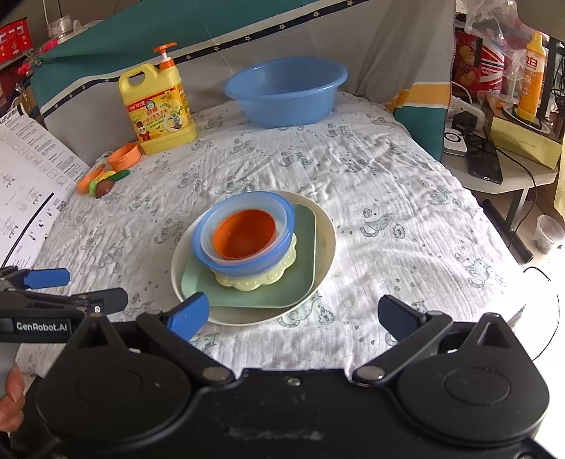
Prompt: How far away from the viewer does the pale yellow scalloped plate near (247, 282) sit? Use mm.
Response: 255

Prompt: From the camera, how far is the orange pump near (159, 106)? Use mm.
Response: 489

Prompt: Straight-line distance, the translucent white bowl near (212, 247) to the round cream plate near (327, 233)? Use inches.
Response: 4.7

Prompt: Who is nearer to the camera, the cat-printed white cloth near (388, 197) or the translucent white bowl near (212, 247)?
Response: translucent white bowl

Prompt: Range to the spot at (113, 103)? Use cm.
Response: 58.9

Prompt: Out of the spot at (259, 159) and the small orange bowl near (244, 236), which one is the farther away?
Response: spot at (259, 159)

